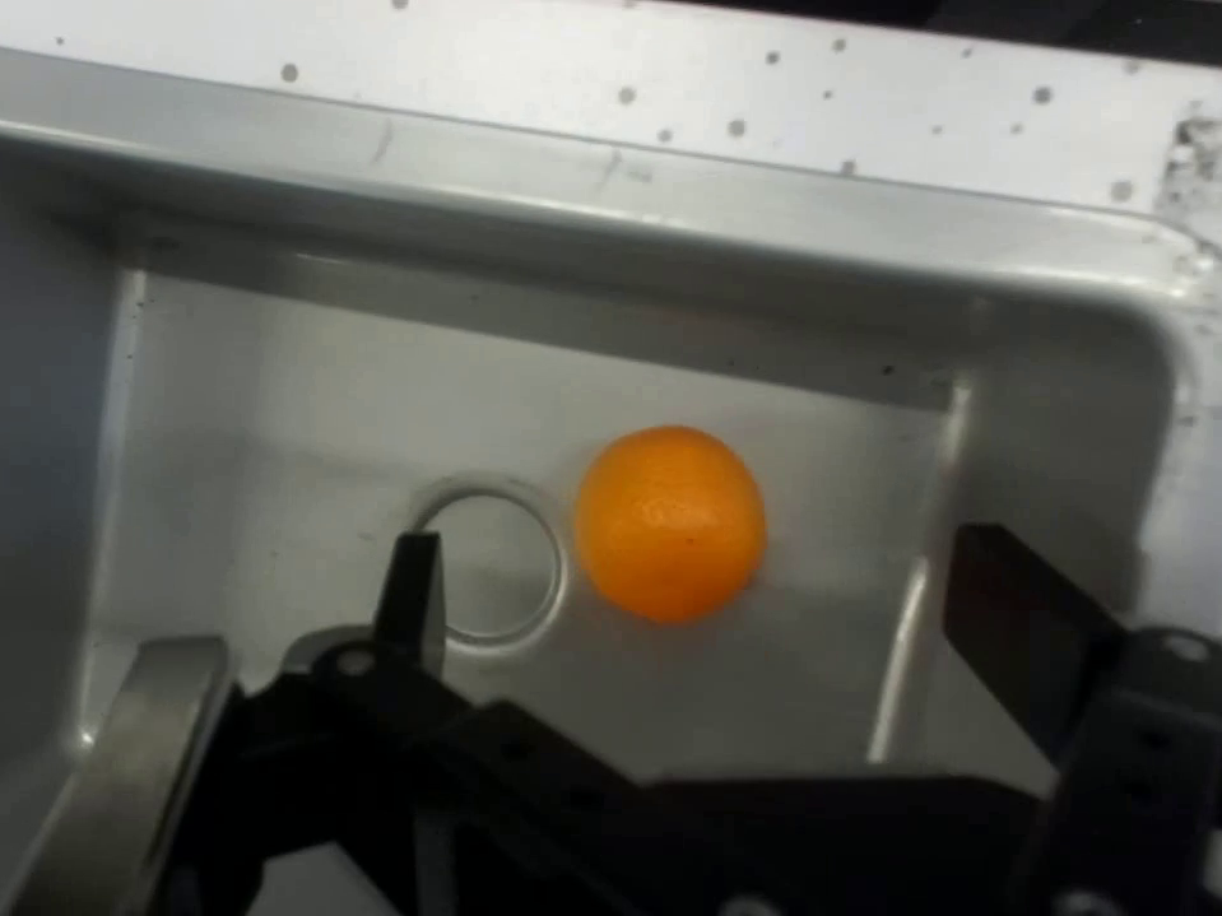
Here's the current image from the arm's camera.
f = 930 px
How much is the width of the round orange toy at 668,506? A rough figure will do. 43 mm
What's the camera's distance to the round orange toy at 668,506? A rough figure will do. 202 mm
